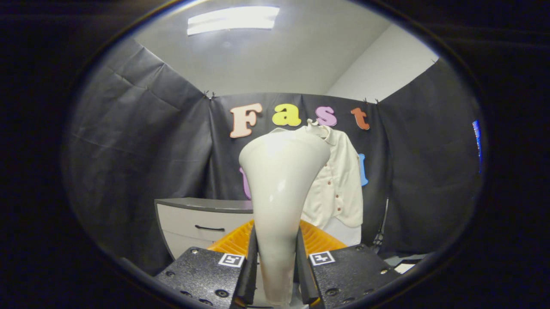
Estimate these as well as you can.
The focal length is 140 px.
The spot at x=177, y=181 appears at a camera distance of 26.1in.
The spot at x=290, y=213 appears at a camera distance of 4.1in.
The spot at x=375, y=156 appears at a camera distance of 39.6in.
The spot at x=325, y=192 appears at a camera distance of 23.4in.
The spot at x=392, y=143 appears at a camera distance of 37.3in.
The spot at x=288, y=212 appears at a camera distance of 4.1in.
